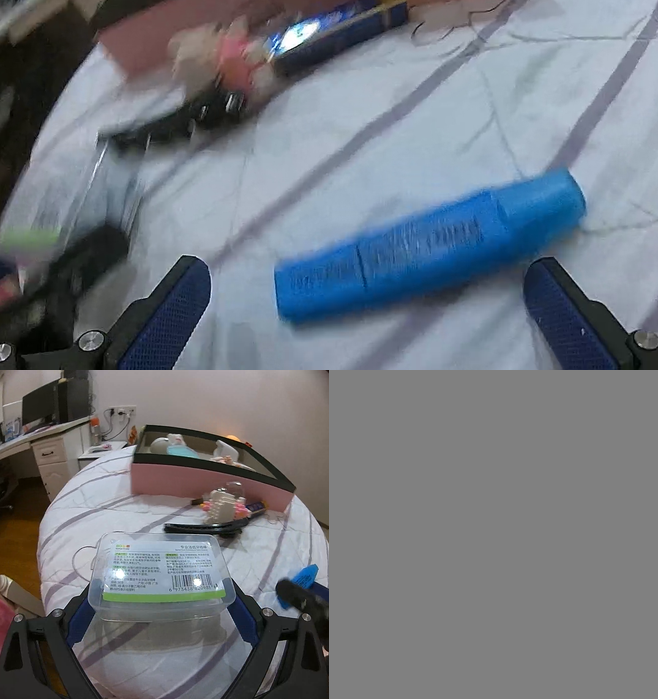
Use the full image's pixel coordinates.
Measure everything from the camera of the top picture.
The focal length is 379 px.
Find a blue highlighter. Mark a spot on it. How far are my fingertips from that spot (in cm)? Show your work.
Where the fingertips would meet: at (368, 258), depth: about 12.9 cm
Blue highlighter: at (433, 242), depth: about 10.9 cm
Forward = object depth - fingertip depth = 10.9 - 12.9 = -2.0 cm
Right of the fingertips: about 1.9 cm
Down from the fingertips: about -1.0 cm
Straight-line distance = sqrt(forward^2 + right^2 + down^2) = sqrt((-2.0)^2 + 1.9^2 + (-1.0)^2) = 2.9 cm
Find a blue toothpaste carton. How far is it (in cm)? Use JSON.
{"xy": [341, 28], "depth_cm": 18.4}
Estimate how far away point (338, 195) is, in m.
0.140
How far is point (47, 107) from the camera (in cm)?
136.0
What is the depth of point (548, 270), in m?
0.092
